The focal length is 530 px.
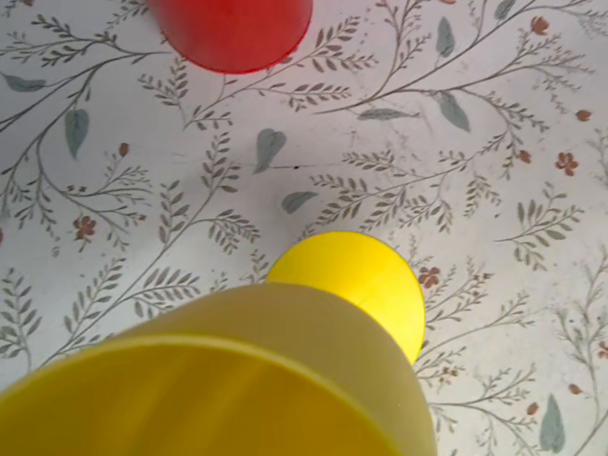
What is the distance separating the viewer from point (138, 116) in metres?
0.386

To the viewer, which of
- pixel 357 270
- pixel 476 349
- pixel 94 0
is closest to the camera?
pixel 357 270

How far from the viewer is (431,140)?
0.365 meters

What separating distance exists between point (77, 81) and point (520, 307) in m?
0.323

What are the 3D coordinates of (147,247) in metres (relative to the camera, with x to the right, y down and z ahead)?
(-0.090, 0.011, 0.366)

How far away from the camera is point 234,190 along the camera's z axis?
369 mm

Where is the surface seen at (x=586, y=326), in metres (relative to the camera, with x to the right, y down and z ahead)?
(0.189, 0.063, 0.326)

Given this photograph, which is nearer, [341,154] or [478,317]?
[478,317]

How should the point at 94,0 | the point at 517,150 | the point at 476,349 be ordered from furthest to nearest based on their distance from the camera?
the point at 94,0, the point at 517,150, the point at 476,349

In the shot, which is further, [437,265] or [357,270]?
[437,265]

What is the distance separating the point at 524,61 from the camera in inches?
14.61

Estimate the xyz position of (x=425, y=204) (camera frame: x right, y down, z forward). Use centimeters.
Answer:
(8.4, -1.5, 35.5)

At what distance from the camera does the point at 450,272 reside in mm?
344

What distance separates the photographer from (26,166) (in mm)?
384

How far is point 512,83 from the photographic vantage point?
36.8 cm

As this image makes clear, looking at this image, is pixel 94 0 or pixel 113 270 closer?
pixel 113 270

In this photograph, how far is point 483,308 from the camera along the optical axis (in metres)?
0.337

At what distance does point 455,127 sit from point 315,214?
11.4cm

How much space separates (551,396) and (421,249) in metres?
0.123

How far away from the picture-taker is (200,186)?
37.2 cm

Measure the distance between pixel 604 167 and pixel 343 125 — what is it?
0.190 meters

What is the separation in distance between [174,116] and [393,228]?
6.32 inches

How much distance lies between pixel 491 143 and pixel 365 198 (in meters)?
0.097
